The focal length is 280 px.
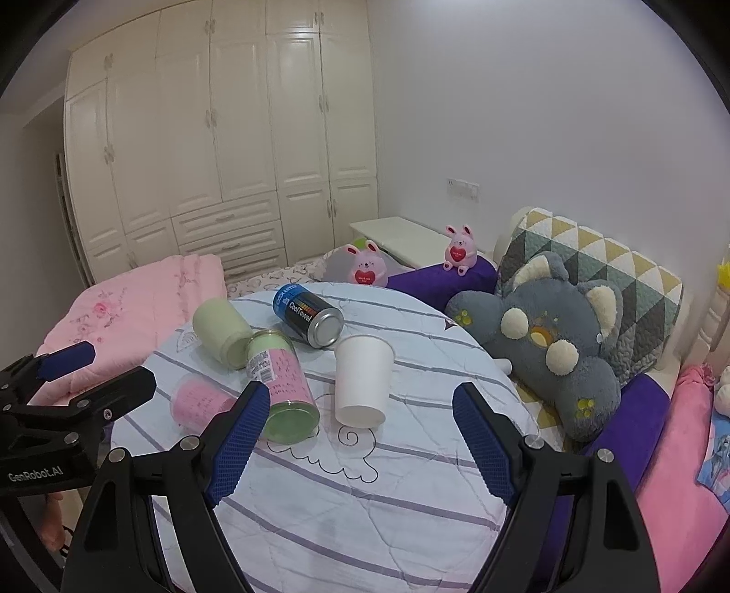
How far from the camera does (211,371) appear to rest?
0.358m

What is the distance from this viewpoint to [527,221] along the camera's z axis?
0.829 meters

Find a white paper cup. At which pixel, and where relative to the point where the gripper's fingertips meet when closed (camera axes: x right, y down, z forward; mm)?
(363, 381), offset (2, 32, 144)

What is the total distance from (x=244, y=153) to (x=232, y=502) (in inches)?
74.96

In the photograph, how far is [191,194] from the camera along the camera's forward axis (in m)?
1.496

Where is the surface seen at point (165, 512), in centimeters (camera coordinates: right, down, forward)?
(-19.6, 20.2, 17.6)

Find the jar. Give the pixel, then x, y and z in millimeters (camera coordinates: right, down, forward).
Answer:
(281, 381), at (-78, 68, 264)

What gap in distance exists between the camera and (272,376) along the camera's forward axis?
269mm

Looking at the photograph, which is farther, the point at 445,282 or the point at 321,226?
the point at 321,226

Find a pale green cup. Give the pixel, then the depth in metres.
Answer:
(221,331), 0.347 metres

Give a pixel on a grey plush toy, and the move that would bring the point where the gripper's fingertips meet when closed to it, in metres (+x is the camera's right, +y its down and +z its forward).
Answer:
(552,342), offset (0.497, 0.043, 0.475)

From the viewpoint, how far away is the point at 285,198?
5.918 ft

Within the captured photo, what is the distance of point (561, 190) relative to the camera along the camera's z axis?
76.8cm

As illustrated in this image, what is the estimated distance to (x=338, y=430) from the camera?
282 mm

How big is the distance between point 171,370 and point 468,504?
1.408 feet

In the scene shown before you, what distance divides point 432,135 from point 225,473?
1.652 meters

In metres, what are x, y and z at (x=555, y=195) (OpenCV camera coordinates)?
(0.732, -0.437, 0.800)

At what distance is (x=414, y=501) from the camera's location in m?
0.207

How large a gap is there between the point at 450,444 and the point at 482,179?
1.238 m

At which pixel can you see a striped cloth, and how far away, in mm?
(388, 493), 218 mm

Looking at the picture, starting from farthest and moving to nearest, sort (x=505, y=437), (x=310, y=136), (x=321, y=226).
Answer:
(x=321, y=226)
(x=310, y=136)
(x=505, y=437)

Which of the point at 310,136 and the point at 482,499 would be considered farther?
the point at 310,136
